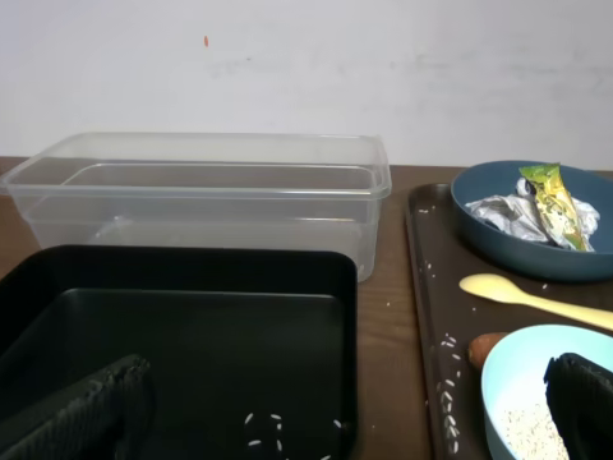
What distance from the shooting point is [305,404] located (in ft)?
0.892

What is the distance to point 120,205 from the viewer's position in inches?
13.31

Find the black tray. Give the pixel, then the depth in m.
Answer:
[277,422], 0.262 m

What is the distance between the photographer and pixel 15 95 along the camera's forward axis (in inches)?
24.49

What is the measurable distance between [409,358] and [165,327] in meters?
0.191

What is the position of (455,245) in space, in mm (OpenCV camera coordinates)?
(155, 17, 417)

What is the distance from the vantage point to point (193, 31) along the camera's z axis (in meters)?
0.549

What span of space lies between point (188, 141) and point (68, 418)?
39.4 centimetres

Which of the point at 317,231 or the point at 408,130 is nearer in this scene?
the point at 317,231

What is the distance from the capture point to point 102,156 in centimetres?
46.1

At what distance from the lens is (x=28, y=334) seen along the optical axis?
0.342 m

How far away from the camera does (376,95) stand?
1.839 ft

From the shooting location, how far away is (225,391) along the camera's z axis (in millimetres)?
284

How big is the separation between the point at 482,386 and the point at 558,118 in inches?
18.86

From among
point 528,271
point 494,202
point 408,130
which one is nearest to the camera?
point 528,271

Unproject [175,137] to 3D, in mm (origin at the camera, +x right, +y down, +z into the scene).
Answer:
(-134, -96, 445)

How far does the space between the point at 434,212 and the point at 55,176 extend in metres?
0.394
